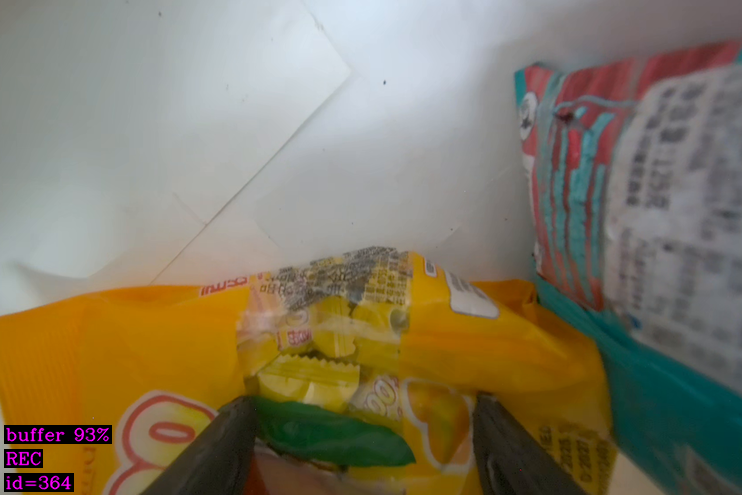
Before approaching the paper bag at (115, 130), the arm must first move 3.1 in to the left and 3.0 in up.
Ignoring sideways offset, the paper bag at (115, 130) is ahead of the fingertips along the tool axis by 1.6 in.
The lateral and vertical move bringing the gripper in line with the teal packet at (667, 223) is 2.3 in to the right and 2.6 in up.
